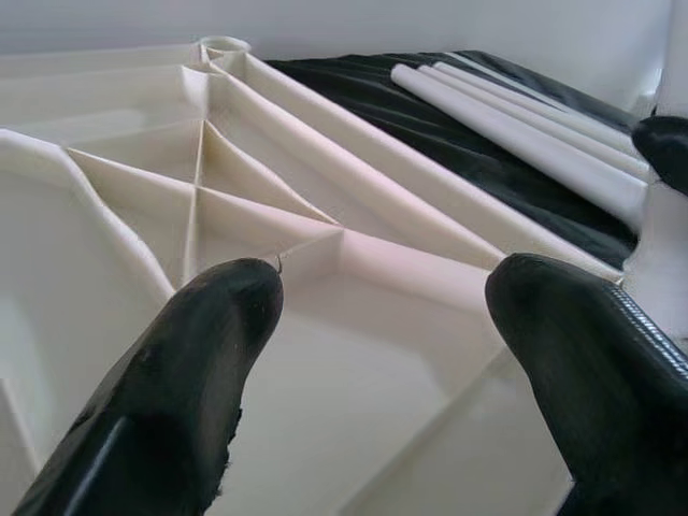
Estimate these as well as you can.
[INFO] depth of the point at column 285, row 182 (cm): 33.9
[INFO] depth to the point at column 264, row 77 (cm): 44.7
[INFO] deeper object, the point at column 177, row 346 vs the point at column 256, row 84: point at column 256, row 84
[INFO] the point at column 383, row 216 depth (cm): 32.3
